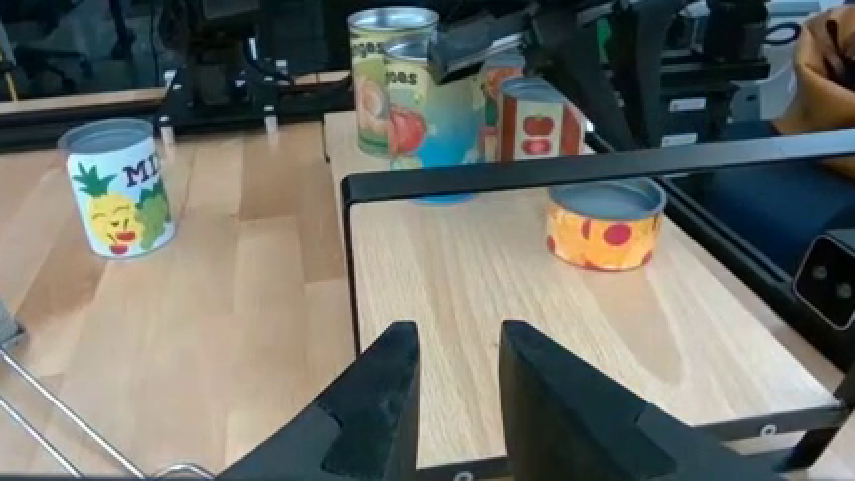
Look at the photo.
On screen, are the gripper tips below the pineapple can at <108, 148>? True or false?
True
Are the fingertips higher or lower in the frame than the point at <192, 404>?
Higher
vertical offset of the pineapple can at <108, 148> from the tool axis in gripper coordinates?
Down by 4.0 centimeters
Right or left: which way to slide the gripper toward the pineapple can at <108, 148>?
Left
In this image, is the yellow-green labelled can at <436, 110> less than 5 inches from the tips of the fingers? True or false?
False
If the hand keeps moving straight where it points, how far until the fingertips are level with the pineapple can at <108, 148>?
33.6 centimeters
